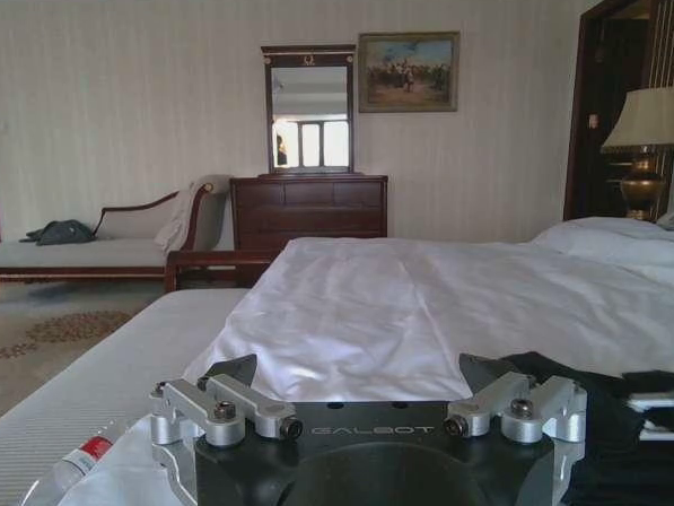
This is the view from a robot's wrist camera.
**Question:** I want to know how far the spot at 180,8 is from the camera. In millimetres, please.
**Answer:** That's 3486 millimetres.

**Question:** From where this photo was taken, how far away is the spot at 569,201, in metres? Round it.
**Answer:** Depth: 3.64 metres.

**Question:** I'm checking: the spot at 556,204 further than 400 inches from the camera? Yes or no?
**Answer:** no

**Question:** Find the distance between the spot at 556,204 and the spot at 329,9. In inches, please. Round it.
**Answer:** Around 96 inches.

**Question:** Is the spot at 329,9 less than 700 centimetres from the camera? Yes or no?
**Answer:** yes

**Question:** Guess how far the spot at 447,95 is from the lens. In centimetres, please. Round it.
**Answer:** 359 centimetres or so.

